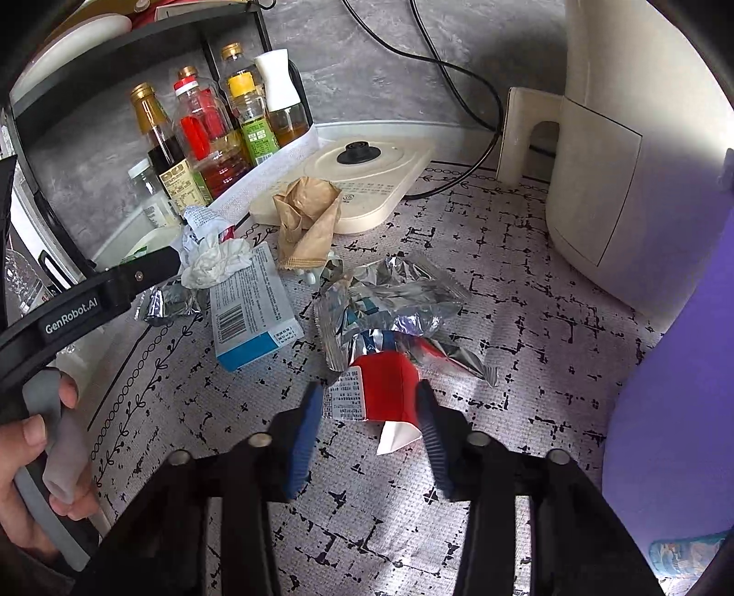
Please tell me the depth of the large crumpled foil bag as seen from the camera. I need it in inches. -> around 6.7in
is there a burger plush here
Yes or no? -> no
